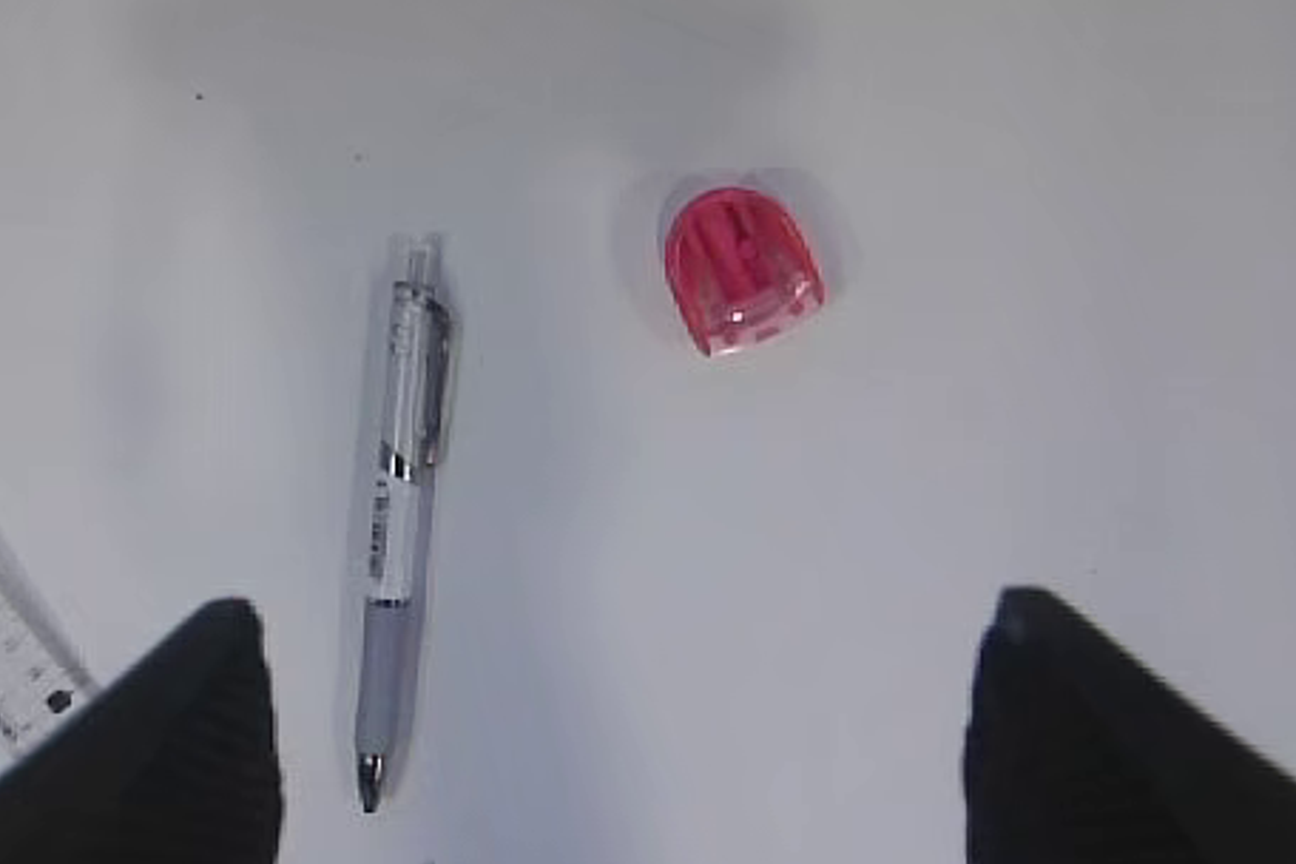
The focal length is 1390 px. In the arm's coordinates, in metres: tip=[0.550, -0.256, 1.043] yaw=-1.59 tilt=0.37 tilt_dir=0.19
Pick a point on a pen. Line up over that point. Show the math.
Pen: pixel (422, 331)
Where the gripper would land: (669, 372)
Gap right in the image ≈ -0.066 m
Gap up in the image ≈ 0.012 m
Image right, in the arm's axes = (cos(yaw), sin(yaw)) = (cos(-1.59), sin(-1.59)) = (-0.019, -1.000)
Image up, in the arm's axes = (-sin(yaw), cos(yaw)) = (1.000, -0.019)
Move = gap right · image right + gap up · image up = -0.066 · (-0.019, -1.000) + 0.012 · (1.000, -0.019) = (0.013, 0.066) m
New position = tip + move = (0.550, -0.256) + (0.013, 0.066) = (0.563, -0.190) m
Distance to move = √(0.013² + 0.066²) = 0.067 m
Lined up before the move (within 0.02 m)? 0.067 ≥ 0.02, so no
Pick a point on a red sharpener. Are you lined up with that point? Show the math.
Red sharpener: pixel (743, 274)
Where the gripper would land: (669, 372)
Gap right in the image ≈ 0.018 m
Gap up in the image ≈ 0.026 m
Image right, in the arm's axes = (cos(yaw), sin(yaw)) = (cos(-1.59), sin(-1.59)) = (-0.019, -1.000)
Image up, in the arm's axes = (-sin(yaw), cos(yaw)) = (1.000, -0.019)
Move = gap right · image right + gap up · image up = 0.018 · (-0.019, -1.000) + 0.026 · (1.000, -0.019) = (0.026, -0.018) m
New position = tip + move = (0.550, -0.256) + (0.026, -0.018) = (0.576, -0.274) m
Distance to move = √(0.026² + (-0.018)²) = 0.032 m
Lined up (within 0.02 m)? 0.032 ≥ 0.02, so no
